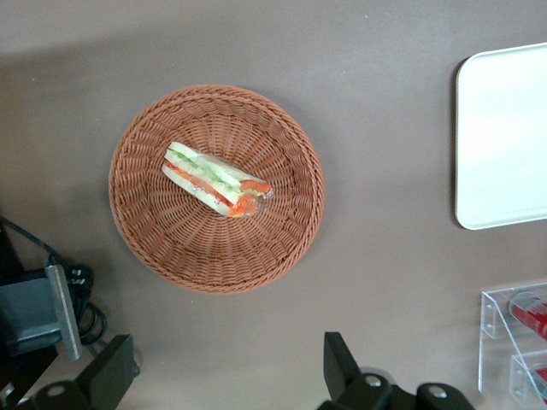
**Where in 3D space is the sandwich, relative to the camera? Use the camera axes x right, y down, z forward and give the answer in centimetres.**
(-7.2, -3.6, 39.9)

